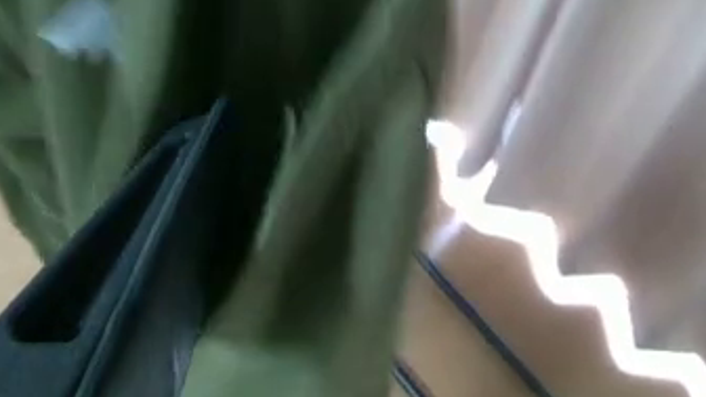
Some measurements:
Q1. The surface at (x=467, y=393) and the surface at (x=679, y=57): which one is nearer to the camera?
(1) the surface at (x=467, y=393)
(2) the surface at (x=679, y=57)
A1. (2)

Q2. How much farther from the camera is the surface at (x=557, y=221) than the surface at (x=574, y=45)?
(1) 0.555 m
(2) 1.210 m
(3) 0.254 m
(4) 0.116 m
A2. (3)

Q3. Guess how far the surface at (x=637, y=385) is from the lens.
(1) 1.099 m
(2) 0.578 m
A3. (1)

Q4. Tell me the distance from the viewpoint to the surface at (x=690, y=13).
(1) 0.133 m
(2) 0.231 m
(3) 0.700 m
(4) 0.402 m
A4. (3)

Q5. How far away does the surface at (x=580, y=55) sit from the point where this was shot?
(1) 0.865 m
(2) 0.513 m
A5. (1)

